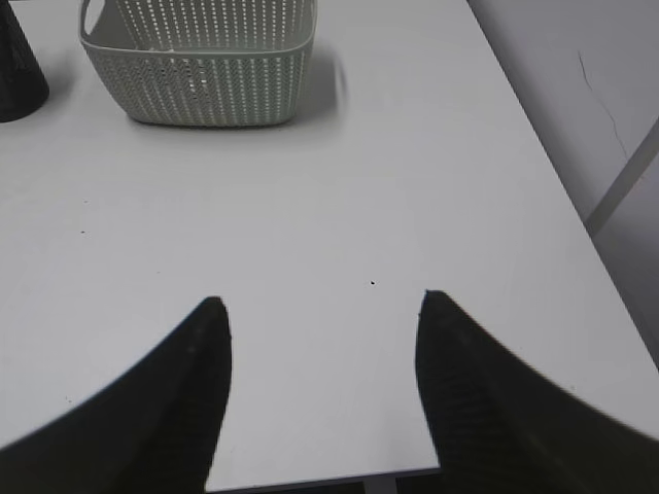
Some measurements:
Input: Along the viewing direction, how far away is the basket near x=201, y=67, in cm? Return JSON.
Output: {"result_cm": 42.9}
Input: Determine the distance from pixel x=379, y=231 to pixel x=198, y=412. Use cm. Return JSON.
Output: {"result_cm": 33.9}
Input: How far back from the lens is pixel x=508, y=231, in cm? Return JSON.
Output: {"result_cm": 42.9}
